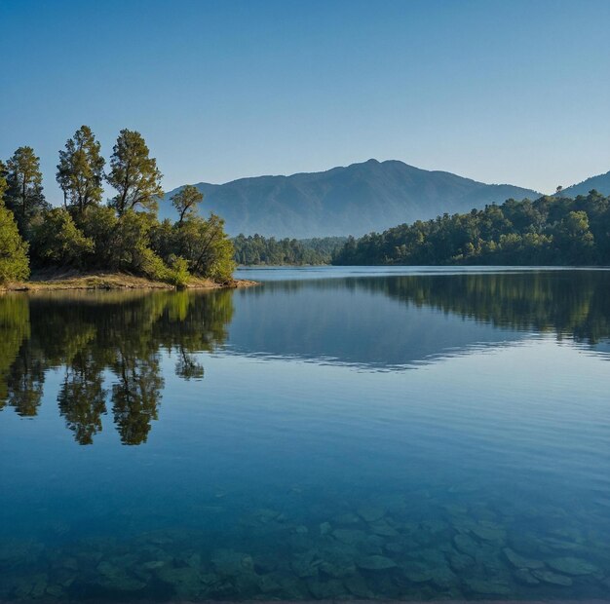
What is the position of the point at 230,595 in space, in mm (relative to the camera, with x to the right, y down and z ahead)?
(-1093, 4307, 9055)

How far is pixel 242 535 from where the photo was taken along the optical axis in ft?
35.9

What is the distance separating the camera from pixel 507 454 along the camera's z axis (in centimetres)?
1545

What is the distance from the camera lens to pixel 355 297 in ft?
250

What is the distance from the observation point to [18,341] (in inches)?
1407

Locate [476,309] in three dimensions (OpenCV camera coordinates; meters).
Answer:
(15.70, 0.67, 56.38)

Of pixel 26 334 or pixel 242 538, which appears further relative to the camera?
pixel 26 334

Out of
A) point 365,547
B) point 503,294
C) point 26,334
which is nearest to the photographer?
point 365,547

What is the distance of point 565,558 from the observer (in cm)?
1002

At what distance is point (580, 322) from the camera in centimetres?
4469

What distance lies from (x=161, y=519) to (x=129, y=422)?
7435 mm

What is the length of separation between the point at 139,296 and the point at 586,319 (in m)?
51.8

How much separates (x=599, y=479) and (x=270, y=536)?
7.57m

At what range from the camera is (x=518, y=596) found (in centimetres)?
897

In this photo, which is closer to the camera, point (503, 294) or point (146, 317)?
point (146, 317)

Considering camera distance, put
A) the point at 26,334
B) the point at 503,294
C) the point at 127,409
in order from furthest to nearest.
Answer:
1. the point at 503,294
2. the point at 26,334
3. the point at 127,409

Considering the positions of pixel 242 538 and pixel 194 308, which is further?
pixel 194 308

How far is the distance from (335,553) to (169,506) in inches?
151

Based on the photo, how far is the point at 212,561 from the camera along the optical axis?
394 inches

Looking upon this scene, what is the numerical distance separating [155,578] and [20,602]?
1896 millimetres

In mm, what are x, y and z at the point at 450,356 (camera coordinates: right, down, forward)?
(7279, 2702, 30859)

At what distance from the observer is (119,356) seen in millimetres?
30438

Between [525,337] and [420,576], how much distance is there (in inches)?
1197
